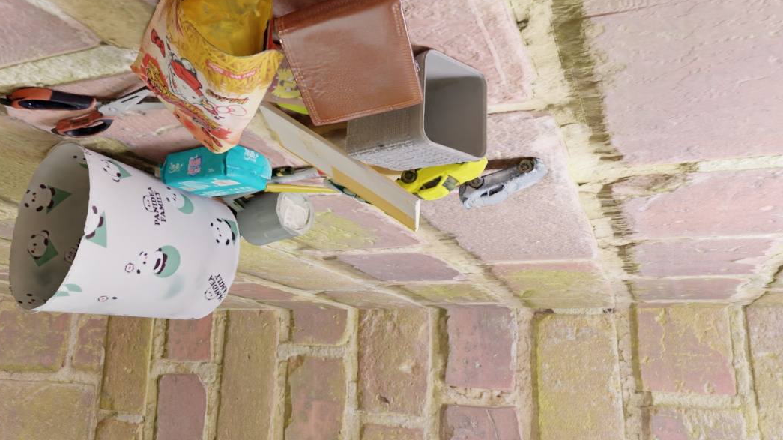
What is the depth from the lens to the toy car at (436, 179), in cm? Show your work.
Edges: (395, 181), (486, 165)
True span across the view ≈ 10.0 cm
Apparent span = √((486 - 395)² + (181 - 165)²) = 92 px
Focal length ≈ 690 px
Depth = focal length × true span / apparent span = 690 × 10.0 / 92 = 75.0 cm
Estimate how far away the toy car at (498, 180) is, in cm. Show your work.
Edges: (461, 201), (546, 166)
True span across the view ≈ 12.4 cm
Apparent span = √((546 - 461)² + (201 - 166)²) = 92 px
Depth = focal length × true span / apparent span = 690 × 12.4 / 92 = 93.0 cm
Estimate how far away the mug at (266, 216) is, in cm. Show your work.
Edges: (238, 226), (313, 205)
True span across the view ≈ 12.4 cm
Apparent span = √((313 - 238)² + (226 - 205)²) = 78 px
Depth = focal length × true span / apparent span = 690 × 12.4 / 78 = 109.7 cm
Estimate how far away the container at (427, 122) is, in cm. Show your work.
Edges: (346, 124), (486, 124)
True span across the view ≈ 13.7 cm
Apparent span = 486 - 346 = 140 px
Depth = focal length × true span / apparent span = 690 × 13.7 / 140 = 67.5 cm
